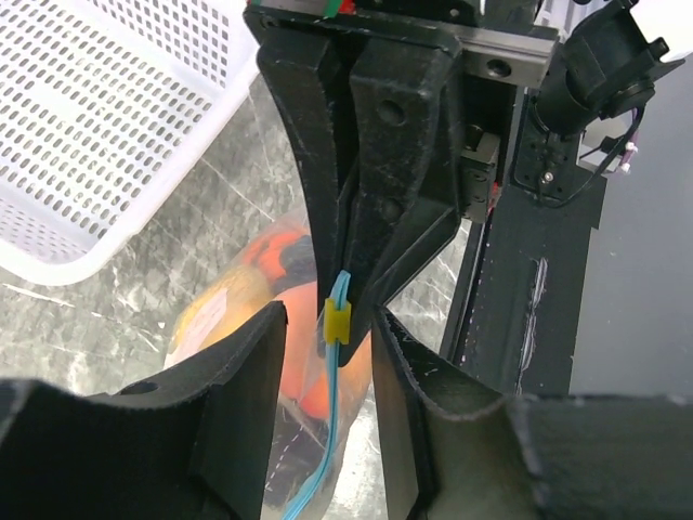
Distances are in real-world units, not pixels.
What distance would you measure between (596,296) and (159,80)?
50.5 centimetres

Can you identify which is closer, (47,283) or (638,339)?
(47,283)

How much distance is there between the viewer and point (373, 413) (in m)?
0.393

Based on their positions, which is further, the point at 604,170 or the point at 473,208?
the point at 604,170

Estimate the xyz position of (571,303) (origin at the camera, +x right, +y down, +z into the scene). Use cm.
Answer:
(23.8, 4.3, 44.4)

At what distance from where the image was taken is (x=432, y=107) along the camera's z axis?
0.312 feet

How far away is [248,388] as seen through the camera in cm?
9.2

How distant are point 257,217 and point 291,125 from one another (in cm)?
29.8

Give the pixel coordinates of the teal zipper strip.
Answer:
[332, 400]

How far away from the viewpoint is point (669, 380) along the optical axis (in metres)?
0.446

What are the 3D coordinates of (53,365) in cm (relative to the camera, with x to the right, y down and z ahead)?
(-24.9, 8.8, 35.8)

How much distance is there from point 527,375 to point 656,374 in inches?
5.94

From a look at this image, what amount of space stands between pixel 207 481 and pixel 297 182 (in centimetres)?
38.0

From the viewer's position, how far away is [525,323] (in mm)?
432

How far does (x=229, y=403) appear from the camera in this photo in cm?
7.7

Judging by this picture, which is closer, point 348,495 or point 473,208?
point 473,208

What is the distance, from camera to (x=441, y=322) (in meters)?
0.422

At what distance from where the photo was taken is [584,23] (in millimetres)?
367
